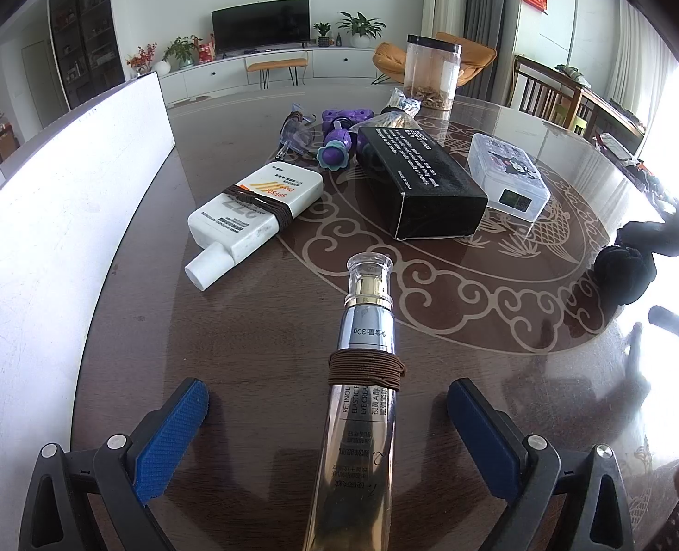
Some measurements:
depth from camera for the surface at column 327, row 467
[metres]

About 0.075 m.

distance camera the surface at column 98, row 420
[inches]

About 3.5 in.

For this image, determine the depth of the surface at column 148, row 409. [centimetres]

About 9.7 cm.

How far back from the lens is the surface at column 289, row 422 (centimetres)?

About 10.1 cm.

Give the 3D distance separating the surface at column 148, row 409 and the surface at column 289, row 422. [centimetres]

About 6.7 cm.

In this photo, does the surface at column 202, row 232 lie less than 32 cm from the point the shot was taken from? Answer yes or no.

Yes.

